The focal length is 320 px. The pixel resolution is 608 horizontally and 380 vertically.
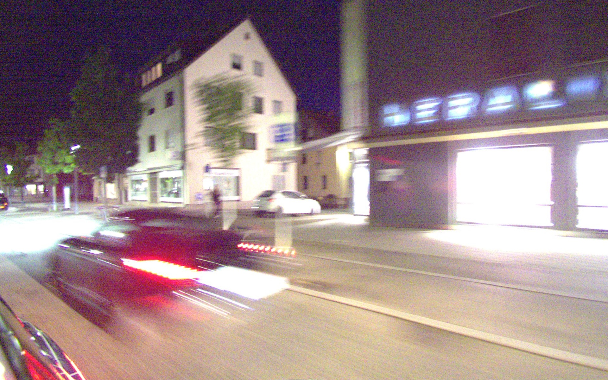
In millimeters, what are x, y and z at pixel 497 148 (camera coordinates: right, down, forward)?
(5899, -1181, 9434)

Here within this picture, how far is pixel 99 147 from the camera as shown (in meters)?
16.1

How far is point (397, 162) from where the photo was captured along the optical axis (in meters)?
11.0

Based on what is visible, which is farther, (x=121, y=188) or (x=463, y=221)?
(x=121, y=188)

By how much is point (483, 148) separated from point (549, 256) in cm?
435

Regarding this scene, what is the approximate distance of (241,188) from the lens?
24185 millimetres

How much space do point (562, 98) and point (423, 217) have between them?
486 cm

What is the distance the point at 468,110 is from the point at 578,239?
437cm

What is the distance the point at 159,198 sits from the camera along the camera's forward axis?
80.8 ft

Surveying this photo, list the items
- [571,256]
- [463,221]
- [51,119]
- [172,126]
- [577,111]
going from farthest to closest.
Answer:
[51,119]
[172,126]
[463,221]
[577,111]
[571,256]

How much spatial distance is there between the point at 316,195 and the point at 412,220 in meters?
24.2

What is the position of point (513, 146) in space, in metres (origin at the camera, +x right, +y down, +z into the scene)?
(6.23, -1.19, 9.18)

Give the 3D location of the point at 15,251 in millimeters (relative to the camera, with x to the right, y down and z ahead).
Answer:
(-7644, 1631, 8504)

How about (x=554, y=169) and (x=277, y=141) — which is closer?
(x=277, y=141)

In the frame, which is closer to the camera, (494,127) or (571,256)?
(571,256)

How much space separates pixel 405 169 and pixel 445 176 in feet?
4.17

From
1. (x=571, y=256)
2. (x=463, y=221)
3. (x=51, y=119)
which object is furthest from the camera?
(x=51, y=119)

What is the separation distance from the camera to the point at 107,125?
17.2 metres

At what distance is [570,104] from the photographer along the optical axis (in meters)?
8.29

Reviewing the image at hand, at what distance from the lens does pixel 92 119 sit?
16.9 m

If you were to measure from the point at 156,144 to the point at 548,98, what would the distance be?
24002 millimetres

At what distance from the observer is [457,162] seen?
32.6ft

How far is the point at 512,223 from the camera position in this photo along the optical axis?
9798mm
